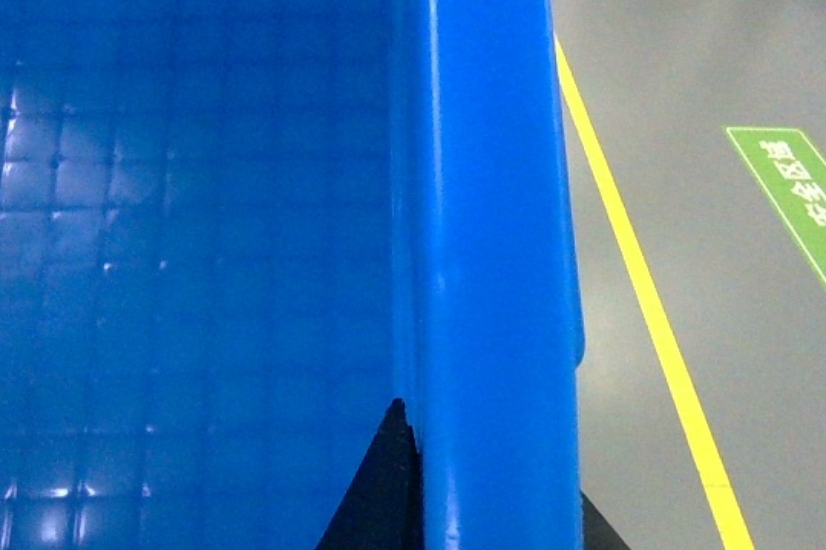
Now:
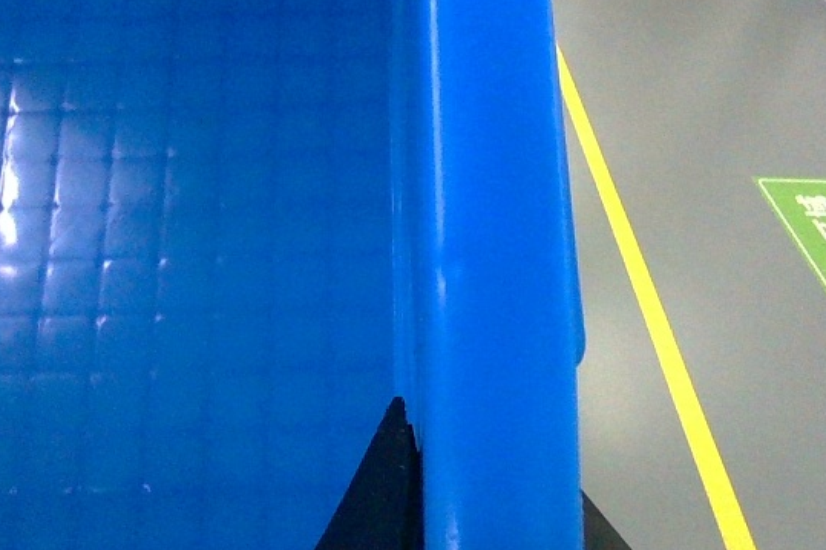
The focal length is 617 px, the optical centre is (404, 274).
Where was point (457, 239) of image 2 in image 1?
moved
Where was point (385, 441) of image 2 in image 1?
on the gripper
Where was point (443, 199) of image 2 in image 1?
moved
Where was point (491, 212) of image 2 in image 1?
moved
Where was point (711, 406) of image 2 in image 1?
[674, 311]
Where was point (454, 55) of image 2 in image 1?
moved
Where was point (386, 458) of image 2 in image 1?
on the gripper
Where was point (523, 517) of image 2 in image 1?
on the gripper
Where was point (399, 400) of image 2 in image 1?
on the gripper
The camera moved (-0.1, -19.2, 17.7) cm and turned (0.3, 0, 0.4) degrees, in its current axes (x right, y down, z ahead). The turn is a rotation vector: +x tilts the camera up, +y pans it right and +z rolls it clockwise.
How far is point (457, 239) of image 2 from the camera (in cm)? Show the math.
In image 1: it moved, so can't triangulate
Depth by eye ≈ 6.8 cm
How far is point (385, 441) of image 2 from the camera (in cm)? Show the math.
In image 1: it moves with the camera, so can't triangulate
Depth by eye ≈ 7.8 cm
